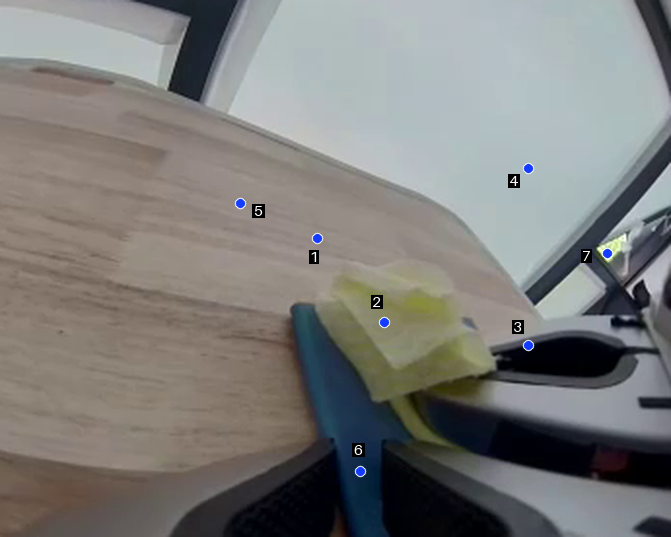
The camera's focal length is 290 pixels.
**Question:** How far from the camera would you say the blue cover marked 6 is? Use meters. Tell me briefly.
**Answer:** The distance between the lens and the blue cover marked 6 is 0.11 metres.

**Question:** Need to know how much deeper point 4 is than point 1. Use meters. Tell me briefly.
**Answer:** The depth of point 4 exceeds that of point 1 by 0.70 metres.

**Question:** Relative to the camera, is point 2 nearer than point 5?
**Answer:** yes

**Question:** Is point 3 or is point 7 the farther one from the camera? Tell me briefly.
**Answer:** Between point 3 and point 7, the object deeper in the scene is point 7.

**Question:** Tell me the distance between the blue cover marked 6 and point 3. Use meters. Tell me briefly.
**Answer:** The segment joining the blue cover marked 6 and point 3 has a length of 0.09 metres.

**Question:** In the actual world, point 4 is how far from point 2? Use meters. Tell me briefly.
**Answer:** The Euclidean distance from point 4 to point 2 measures 1.13 metres.

